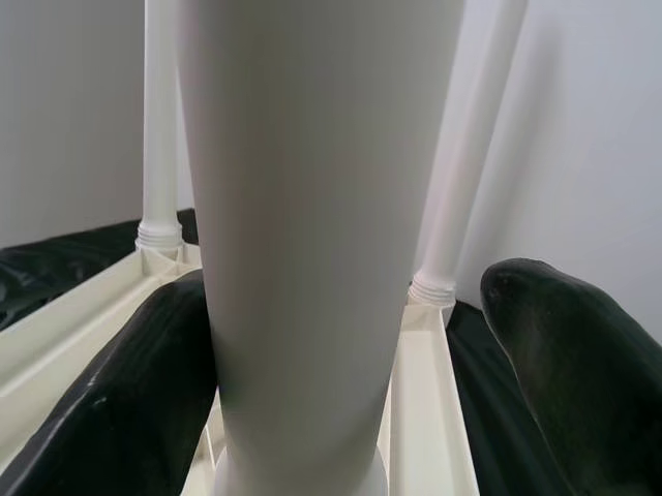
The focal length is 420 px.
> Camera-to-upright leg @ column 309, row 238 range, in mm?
56
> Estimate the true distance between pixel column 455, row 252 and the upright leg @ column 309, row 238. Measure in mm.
440
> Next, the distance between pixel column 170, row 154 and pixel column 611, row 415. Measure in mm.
501
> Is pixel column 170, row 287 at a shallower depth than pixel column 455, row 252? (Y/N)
Y
